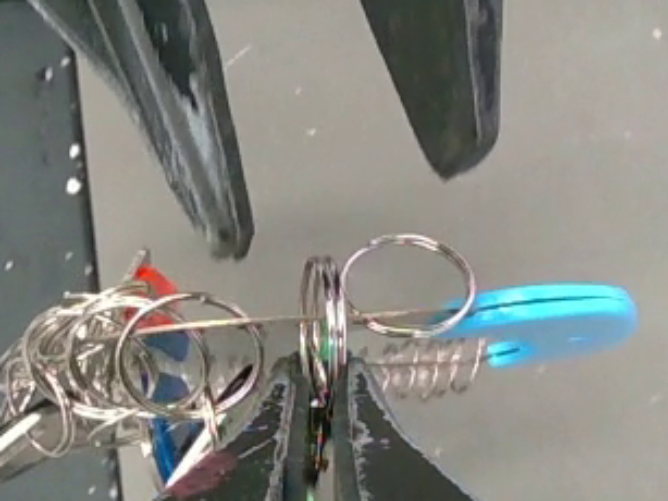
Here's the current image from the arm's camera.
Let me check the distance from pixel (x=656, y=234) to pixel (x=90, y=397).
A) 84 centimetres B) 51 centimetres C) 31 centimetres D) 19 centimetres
C)
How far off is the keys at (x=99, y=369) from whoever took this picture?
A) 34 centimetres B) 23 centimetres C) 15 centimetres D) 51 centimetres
C)
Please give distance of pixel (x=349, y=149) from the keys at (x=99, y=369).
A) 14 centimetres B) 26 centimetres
B)
